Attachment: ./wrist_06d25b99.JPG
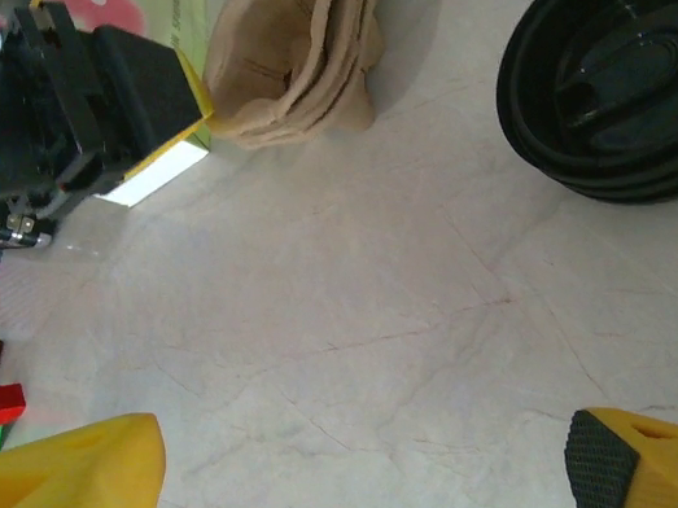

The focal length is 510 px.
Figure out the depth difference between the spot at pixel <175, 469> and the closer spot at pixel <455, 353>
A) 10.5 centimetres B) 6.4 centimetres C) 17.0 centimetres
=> A) 10.5 centimetres
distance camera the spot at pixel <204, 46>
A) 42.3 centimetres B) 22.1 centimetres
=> A) 42.3 centimetres
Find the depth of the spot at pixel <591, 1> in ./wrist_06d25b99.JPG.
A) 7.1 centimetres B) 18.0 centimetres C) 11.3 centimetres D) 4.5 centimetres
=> B) 18.0 centimetres
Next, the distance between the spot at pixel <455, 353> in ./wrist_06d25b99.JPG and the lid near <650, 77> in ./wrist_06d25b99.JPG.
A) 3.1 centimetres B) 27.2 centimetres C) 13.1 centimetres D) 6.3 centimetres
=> C) 13.1 centimetres
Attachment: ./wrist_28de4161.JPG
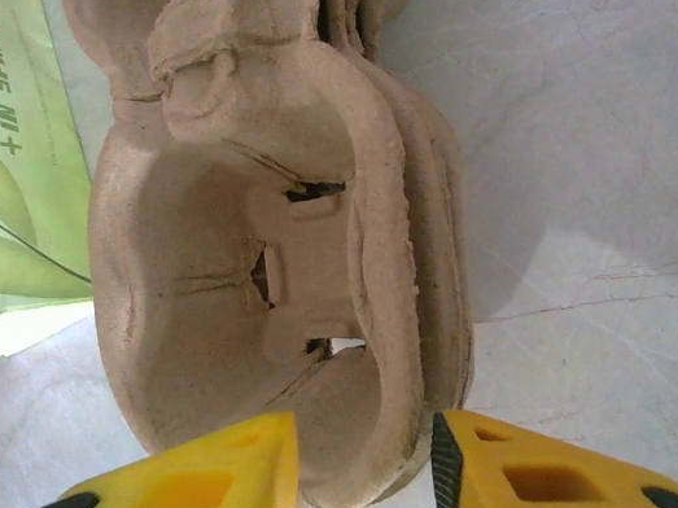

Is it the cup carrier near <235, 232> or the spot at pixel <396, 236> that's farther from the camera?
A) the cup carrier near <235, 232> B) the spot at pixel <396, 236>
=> A) the cup carrier near <235, 232>
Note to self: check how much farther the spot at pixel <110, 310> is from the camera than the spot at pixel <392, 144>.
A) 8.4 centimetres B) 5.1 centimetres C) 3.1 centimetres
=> B) 5.1 centimetres
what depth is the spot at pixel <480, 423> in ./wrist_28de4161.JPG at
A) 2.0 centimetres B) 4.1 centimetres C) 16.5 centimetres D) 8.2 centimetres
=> D) 8.2 centimetres
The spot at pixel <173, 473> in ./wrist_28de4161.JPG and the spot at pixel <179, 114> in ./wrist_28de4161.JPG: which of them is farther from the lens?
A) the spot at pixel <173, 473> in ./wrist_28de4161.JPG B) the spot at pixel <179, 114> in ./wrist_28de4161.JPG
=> B) the spot at pixel <179, 114> in ./wrist_28de4161.JPG
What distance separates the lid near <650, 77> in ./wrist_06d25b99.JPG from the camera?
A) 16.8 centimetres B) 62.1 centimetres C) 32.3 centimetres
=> A) 16.8 centimetres
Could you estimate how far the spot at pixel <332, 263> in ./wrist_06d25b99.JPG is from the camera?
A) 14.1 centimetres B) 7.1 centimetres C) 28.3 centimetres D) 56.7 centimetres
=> C) 28.3 centimetres
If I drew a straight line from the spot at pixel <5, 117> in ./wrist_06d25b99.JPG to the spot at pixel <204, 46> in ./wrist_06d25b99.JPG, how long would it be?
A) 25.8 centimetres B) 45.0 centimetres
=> A) 25.8 centimetres
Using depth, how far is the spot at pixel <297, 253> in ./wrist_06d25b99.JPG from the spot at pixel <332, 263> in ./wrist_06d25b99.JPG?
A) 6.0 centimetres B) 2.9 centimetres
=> B) 2.9 centimetres
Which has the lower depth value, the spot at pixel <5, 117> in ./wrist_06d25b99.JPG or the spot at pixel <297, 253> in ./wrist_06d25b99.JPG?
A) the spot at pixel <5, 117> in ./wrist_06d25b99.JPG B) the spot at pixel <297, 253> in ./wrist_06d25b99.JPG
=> A) the spot at pixel <5, 117> in ./wrist_06d25b99.JPG
